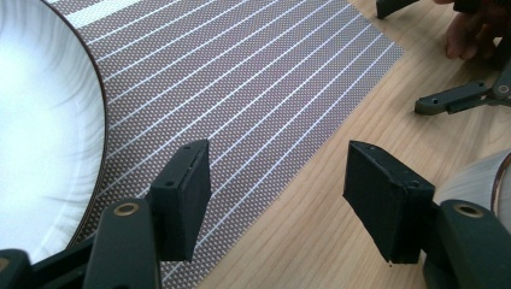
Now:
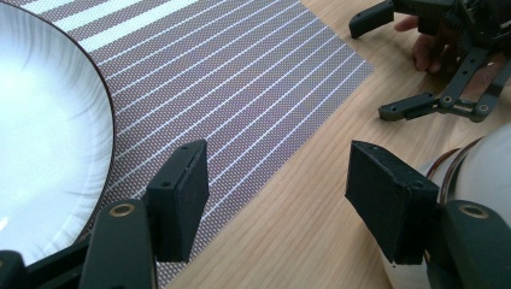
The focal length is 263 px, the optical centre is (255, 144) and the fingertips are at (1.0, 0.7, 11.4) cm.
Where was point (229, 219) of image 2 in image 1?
[246, 227]
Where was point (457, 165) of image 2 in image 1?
out of view
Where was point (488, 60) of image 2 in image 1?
out of view
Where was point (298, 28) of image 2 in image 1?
[318, 5]
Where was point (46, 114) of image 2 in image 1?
[23, 102]
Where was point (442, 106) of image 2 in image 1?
[496, 97]
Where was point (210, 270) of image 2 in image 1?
[225, 288]
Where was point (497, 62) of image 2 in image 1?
out of view
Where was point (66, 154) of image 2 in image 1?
[49, 151]
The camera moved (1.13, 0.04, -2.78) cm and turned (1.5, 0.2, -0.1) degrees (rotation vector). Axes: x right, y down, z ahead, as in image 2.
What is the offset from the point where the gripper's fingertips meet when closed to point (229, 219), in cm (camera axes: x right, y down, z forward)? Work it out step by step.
Same point in image 1: (246, 227)
Lens distortion: small
With the camera's turn undone = (246, 227) rotated by (-1.5, -0.2, 0.1) degrees = (245, 235)
Disparity in x = 245 - 229 = 16 px
Pixels from centre = 245 - 255 = -10 px
Depth = (focal length * move right - pixels from centre * move ahead) / disparity = (263 * 1.13 - (-10) * (-2.78)) / 16 = (297.19 - 27.8) / 16 = 269.39 / 16 = 16.8 cm
Right of the camera = (x - centre x) * depth / focal length = (229 - 255) * 16.8 / 263 = -1.7 cm
Down from the camera = (y - centre y) * depth / focal length = (219 - 144) * 16.8 / 263 = 4.8 cm
Offset = (right, down, depth) - fingertips = (-1.7, 4.8, 16.8) - (1.0, 0.7, 11.4) = (-2.7, 4.1, 5.4) cm
Is that point where the fingertips would close? no
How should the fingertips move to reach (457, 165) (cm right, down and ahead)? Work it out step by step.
Same point in image 1: out of view, so can't triangulate
Estimated depth ~ 12.3 cm
Right of the camera ~ 9.6 cm
Down from the camera ~ 1.0 cm
Offset = (right, down, depth) - fingertips = (9.6, 1.0, 12.3) - (1.0, 0.7, 11.4) = (8.6, 0.3, 0.9) cm
Is that point where the fingertips would close? no
